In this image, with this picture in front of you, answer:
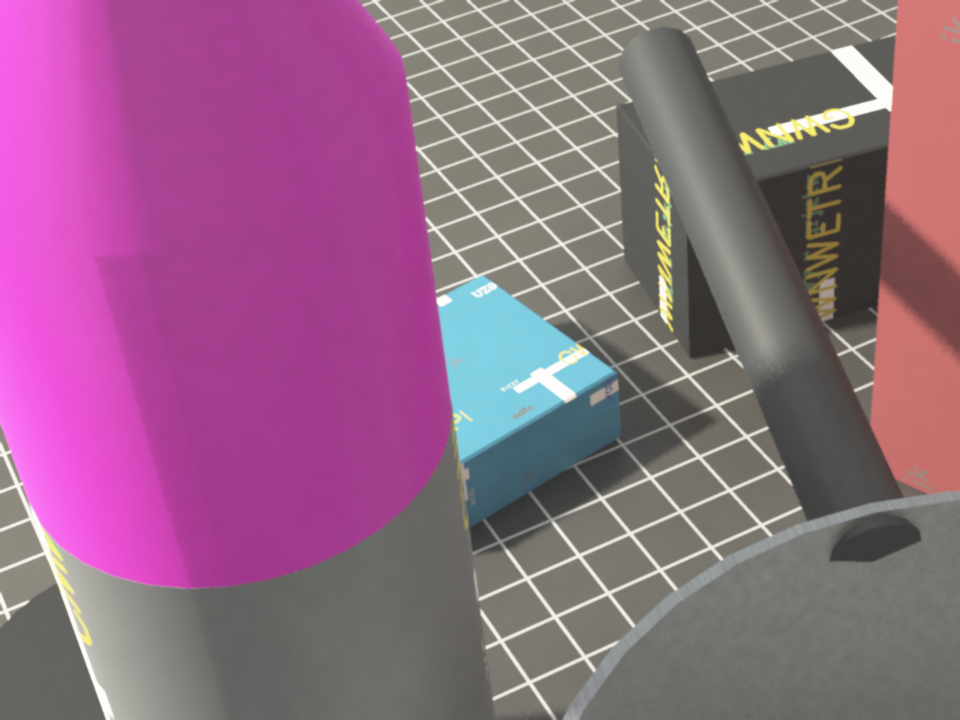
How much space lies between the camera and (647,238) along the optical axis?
615 mm

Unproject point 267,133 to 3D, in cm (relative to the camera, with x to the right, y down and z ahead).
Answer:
(-3.4, -3.6, 28.2)

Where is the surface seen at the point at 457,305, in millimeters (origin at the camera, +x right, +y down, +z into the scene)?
(-8, -18, 593)

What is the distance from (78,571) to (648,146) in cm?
30.1

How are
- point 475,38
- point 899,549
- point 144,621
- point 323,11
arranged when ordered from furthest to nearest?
point 475,38, point 899,549, point 144,621, point 323,11

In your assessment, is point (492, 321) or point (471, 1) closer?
point (492, 321)

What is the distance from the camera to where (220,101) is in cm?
27.8

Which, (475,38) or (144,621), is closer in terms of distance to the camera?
(144,621)

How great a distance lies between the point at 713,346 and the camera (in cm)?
60.4

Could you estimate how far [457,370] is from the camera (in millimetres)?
567

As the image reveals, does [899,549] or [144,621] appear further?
[899,549]

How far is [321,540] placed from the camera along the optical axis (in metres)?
0.33

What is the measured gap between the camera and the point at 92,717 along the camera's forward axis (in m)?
0.50

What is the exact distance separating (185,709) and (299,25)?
0.14 meters

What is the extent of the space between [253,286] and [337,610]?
80 millimetres

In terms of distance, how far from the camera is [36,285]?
288 millimetres

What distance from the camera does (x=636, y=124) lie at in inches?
23.51

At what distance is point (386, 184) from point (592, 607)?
0.25 meters

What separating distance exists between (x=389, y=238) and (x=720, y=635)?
0.429 ft

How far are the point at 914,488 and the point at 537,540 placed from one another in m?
0.12

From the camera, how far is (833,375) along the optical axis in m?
0.41

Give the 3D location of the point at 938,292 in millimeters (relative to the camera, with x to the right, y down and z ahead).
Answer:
(129, -19, 496)

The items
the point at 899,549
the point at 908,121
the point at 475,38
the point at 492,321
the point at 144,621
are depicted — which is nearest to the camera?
the point at 144,621
